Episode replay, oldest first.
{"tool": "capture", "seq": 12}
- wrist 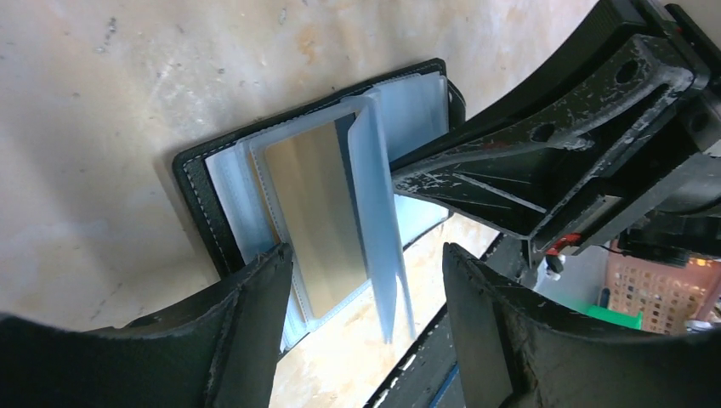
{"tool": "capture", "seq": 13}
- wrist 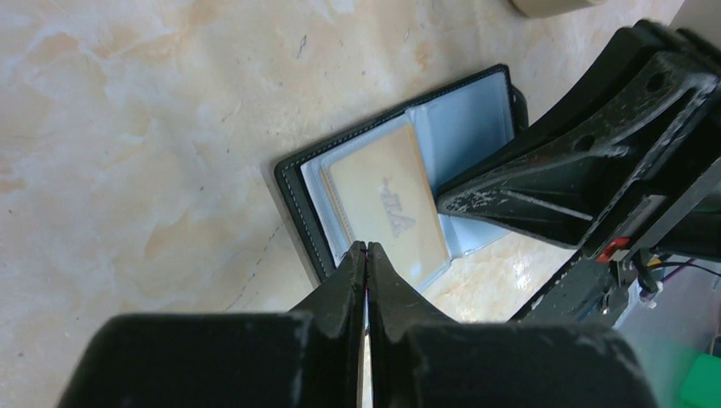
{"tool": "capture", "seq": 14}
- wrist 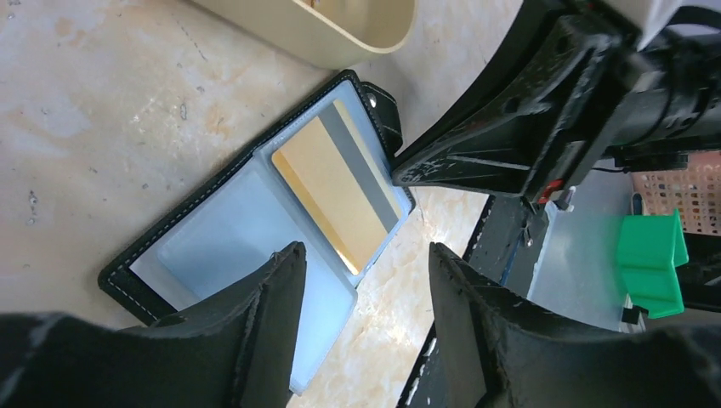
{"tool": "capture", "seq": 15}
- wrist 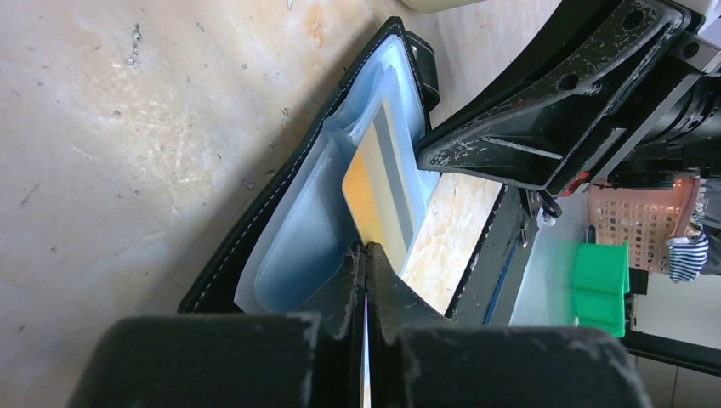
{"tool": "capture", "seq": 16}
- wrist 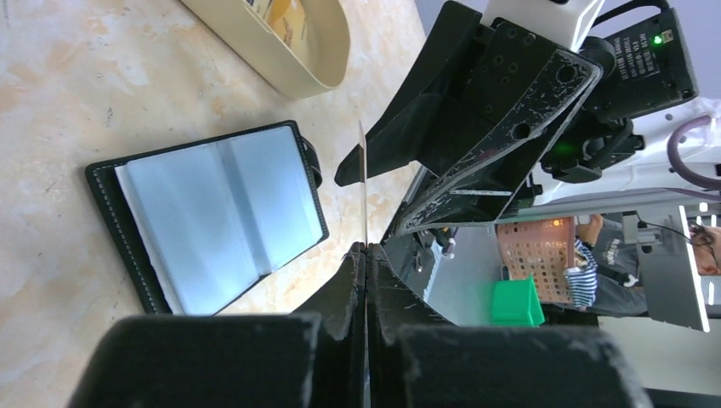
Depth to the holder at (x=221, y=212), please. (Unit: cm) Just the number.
22.8
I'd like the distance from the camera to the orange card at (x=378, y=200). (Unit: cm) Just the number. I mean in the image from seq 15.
15.3
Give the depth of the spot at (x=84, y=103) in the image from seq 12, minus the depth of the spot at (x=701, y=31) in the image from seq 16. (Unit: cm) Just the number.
-45.7
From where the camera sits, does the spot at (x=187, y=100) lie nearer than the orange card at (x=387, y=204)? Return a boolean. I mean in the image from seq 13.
true
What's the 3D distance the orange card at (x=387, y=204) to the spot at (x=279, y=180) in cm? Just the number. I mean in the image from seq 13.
5.6
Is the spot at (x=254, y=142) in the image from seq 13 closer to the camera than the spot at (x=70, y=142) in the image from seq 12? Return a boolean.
false
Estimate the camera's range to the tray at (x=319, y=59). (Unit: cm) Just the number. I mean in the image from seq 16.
33.8
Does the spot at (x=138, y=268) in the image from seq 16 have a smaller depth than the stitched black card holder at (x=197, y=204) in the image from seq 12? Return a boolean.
false
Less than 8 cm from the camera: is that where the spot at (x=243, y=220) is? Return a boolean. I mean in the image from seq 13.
false
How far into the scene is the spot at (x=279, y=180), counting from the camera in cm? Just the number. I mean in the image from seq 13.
15.6
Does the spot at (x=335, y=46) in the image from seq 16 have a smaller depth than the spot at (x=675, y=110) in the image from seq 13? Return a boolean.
false
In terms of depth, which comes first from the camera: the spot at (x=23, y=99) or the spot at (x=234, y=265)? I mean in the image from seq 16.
spot at (x=23, y=99)
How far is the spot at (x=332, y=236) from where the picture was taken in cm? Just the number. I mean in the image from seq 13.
17.0
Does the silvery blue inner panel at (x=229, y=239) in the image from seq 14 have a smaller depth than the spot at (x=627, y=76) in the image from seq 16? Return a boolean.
true
